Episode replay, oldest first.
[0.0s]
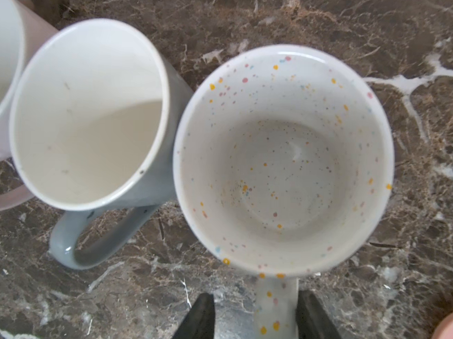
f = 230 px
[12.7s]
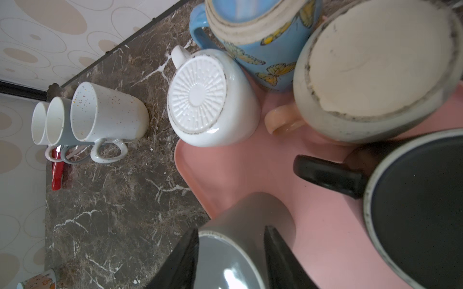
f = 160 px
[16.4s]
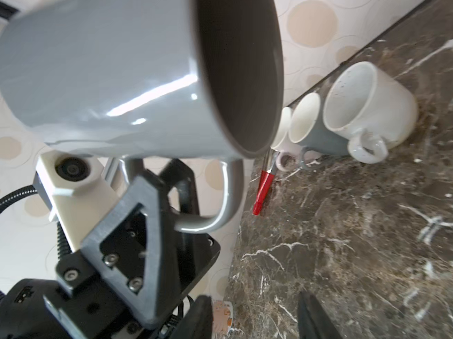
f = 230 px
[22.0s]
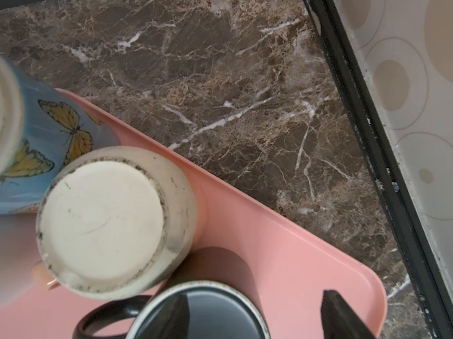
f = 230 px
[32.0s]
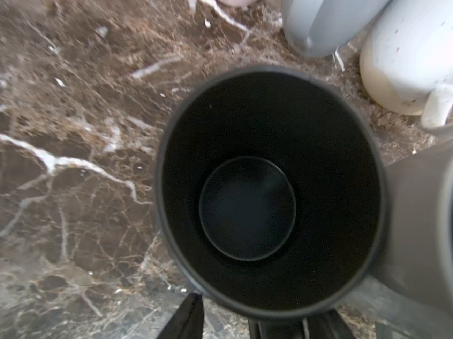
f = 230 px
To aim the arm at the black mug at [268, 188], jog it 0.01 metres right and 0.00 metres up.
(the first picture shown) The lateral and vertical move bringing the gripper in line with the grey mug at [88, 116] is 0.09 metres left and 0.05 metres up.
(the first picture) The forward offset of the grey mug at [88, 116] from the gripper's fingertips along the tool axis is 0.07 metres.
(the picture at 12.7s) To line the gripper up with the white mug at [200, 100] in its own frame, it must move 0.05 metres up.
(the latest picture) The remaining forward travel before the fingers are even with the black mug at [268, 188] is 0.08 metres.
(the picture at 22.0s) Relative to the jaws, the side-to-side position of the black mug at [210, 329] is 0.02 metres left.
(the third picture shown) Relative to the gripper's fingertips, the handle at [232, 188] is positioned 0.01 metres left, 0.03 metres up and 0.03 metres forward.
